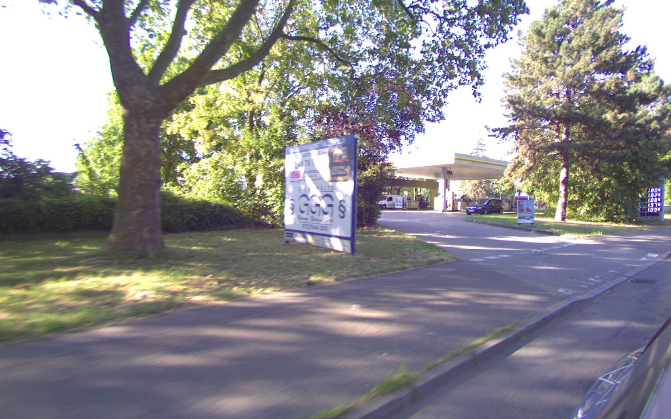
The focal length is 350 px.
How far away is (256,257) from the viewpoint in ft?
26.8

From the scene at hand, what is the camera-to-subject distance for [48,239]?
11189 mm

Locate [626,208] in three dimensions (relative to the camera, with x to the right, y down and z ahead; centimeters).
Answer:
(2206, 19, 2593)

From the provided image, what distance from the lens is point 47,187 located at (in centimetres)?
1348

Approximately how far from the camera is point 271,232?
542 inches

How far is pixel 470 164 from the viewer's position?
3952cm

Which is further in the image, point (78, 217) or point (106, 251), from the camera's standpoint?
point (78, 217)

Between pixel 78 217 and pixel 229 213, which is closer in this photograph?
pixel 78 217

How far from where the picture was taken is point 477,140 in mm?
59605

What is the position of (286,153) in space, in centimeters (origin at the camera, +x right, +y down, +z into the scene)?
(-138, -154, 1075)

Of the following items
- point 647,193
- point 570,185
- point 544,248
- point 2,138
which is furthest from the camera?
point 647,193

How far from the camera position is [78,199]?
1195cm

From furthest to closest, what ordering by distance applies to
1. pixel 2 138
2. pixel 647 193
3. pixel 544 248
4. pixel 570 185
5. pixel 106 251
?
pixel 647 193, pixel 570 185, pixel 2 138, pixel 544 248, pixel 106 251

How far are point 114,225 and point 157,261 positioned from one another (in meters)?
1.41

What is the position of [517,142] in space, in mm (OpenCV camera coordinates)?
(13607, -4437, 25291)

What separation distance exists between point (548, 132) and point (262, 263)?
1110 inches

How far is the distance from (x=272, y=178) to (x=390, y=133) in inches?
226

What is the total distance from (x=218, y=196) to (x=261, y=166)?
2.72 m

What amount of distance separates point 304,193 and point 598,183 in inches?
1050

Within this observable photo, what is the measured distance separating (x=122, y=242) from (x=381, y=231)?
9357mm

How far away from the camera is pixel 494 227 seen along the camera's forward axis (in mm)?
18349

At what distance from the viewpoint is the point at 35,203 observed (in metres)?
11.5

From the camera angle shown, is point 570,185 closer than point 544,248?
No
